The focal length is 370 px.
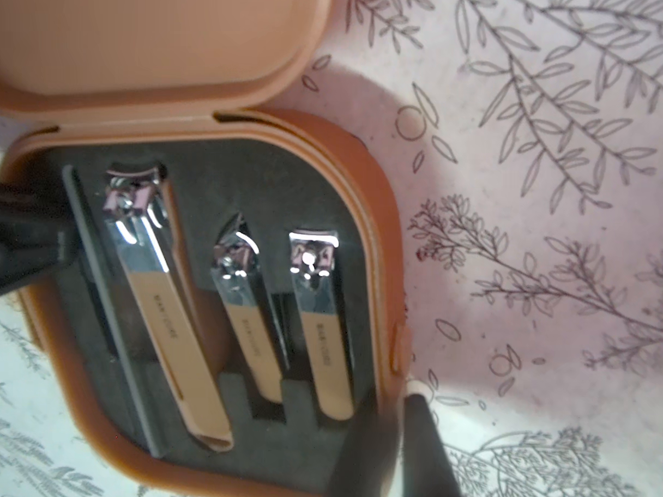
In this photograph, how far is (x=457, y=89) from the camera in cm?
7.5

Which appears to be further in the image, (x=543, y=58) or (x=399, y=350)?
(x=399, y=350)

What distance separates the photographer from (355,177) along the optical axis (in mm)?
78

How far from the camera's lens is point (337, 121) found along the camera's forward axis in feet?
0.29

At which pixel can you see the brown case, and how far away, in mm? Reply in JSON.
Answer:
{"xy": [372, 208], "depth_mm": 79}

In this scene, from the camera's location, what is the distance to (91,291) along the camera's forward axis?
11.6cm

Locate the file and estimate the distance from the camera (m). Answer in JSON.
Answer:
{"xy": [112, 321], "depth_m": 0.118}

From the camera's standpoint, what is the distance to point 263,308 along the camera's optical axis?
0.324 feet

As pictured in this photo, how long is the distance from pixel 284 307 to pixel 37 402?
0.479ft

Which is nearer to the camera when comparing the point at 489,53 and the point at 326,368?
the point at 489,53

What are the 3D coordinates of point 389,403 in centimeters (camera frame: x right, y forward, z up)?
(1.5, 9.4, -3.6)

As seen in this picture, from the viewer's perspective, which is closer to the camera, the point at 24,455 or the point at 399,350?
the point at 399,350

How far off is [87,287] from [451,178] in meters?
0.10

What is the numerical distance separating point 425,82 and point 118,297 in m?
0.10

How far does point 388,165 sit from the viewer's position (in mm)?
88

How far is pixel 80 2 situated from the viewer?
0.287ft

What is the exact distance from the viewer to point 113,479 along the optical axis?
0.19m

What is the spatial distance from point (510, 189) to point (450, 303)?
3.2 centimetres

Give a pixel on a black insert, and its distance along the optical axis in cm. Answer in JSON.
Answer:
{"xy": [242, 175], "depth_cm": 8.7}

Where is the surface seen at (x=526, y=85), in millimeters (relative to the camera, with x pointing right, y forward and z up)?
(41, 70, 32)
